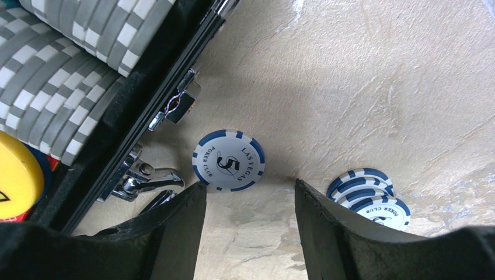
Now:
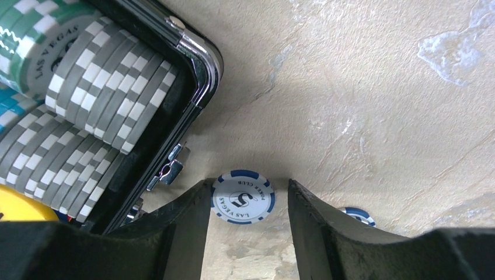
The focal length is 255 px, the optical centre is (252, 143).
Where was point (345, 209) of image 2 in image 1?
[363, 169]
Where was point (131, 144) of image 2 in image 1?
[135, 56]
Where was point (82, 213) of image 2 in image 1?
[69, 150]
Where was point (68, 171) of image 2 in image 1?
[50, 94]
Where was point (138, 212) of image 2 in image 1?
[135, 161]
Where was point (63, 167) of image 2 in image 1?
[43, 88]
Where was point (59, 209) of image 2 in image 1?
[39, 145]
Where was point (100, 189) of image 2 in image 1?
[93, 121]
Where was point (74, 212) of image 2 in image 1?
[59, 150]
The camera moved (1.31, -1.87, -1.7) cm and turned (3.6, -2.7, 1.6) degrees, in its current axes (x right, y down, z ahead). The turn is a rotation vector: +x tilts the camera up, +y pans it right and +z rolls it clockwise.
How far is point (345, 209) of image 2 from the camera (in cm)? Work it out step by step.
Same point in image 1: (363, 169)
Lens distortion: small
Corrected for the turn = (363, 169) rotated by (-3.6, 2.7, -1.6) degrees = (380, 183)
Disparity in x = 380 - 345 = 35 px
Pixels from centre = 380 - 252 = 128 px
Depth = (focal length * move right - pixels from centre * move ahead) / disparity = (255 * 1.31 - 128 * (-1.7)) / 35 = (334.05 - (-217.6)) / 35 = 551.65 / 35 = 15.8 cm
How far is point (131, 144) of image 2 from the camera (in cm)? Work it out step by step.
Same point in image 1: (135, 56)
Lens distortion: small
Corrected for the turn = (135, 56) rotated by (-3.6, 2.7, -1.6) degrees = (149, 78)
Disparity in y = 78 - 144 = -66 px
Pixels from centre = 78 - 143 = -65 px
Depth = (focal length * move down - pixels from centre * move ahead) / disparity = (255 * (-1.87) - (-65) * (-1.7)) / (-66) = (-476.85 - 110.5) / (-66) = -587.35 / (-66) = 8.9 cm
